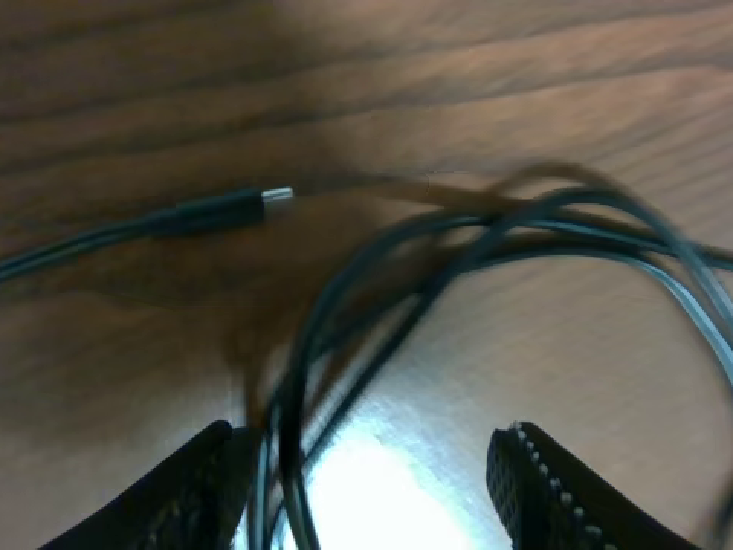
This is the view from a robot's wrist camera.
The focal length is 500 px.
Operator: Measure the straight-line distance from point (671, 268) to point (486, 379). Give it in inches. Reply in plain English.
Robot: The Euclidean distance from point (671, 268) to point (486, 379) measures 2.7 in.
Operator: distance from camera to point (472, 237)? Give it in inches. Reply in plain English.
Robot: Point (472, 237) sits 5.2 in from the camera.
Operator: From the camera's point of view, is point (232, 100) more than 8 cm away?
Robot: yes
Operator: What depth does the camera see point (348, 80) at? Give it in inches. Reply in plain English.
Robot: Along the camera's viewing axis, point (348, 80) is 4.8 in out.
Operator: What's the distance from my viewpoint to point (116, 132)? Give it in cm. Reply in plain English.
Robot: In this image, the depth of point (116, 132) is roughly 11.1 cm.
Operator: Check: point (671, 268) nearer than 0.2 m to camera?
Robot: yes
